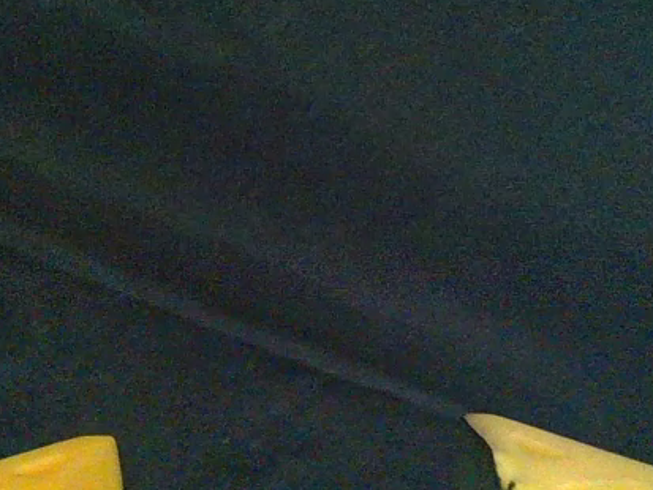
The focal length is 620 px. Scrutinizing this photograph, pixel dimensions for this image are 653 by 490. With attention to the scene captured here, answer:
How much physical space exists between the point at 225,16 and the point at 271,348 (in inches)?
3.11

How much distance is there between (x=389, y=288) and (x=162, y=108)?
7.2cm

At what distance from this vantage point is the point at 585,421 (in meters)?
0.194

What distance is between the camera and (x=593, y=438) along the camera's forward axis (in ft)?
0.647

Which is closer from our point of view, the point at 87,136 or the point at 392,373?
the point at 87,136

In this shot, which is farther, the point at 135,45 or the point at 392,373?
the point at 392,373

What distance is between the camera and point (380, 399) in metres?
0.169

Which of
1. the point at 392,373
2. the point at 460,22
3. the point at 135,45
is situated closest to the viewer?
the point at 135,45

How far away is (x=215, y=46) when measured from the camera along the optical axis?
135mm

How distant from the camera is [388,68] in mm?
149

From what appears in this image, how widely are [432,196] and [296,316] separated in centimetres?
4.6

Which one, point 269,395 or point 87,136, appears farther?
point 269,395

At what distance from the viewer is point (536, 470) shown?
0.076 m

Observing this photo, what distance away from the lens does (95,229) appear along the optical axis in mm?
134

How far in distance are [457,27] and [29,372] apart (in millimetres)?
128

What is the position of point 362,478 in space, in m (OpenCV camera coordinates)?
(0.010, 0.063, 0.171)

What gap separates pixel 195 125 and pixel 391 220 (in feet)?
0.176

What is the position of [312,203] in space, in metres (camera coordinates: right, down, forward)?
(-0.004, -0.010, 0.149)

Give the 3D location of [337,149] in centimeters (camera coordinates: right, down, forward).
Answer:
(0.2, -2.3, 14.8)

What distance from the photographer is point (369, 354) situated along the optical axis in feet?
0.544

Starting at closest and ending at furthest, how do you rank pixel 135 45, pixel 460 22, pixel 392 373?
pixel 135 45 < pixel 460 22 < pixel 392 373

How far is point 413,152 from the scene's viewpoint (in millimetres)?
156

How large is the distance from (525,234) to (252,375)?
0.267 ft
